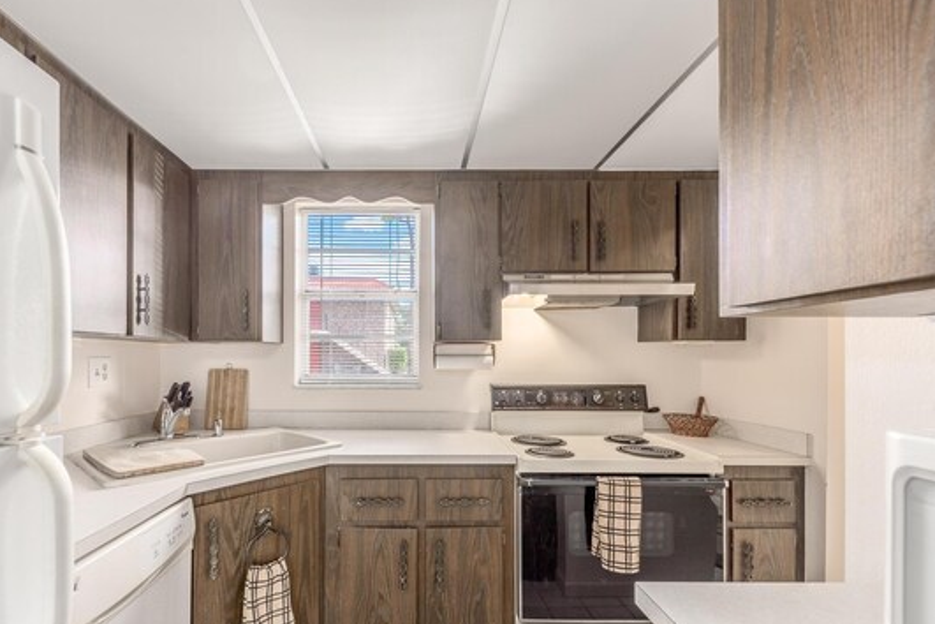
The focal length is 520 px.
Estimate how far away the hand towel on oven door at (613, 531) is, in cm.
203.1
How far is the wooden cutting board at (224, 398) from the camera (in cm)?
273.8
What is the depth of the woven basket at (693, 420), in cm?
268.6
